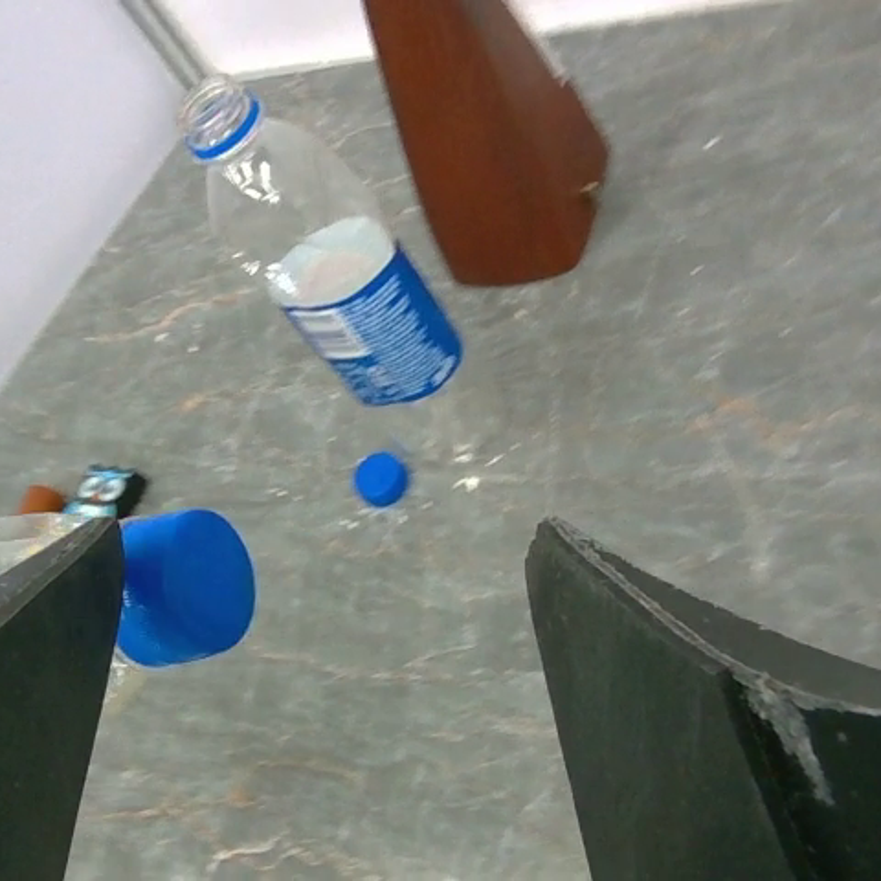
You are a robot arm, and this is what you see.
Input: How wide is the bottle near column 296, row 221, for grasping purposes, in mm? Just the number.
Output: 58
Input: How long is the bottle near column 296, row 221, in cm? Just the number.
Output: 17.0
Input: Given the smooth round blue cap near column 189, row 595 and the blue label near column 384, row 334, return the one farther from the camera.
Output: blue label
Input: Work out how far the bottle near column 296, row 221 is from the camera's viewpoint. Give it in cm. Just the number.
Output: 30.5
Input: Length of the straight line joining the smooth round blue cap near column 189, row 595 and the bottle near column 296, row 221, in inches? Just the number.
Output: 7.4
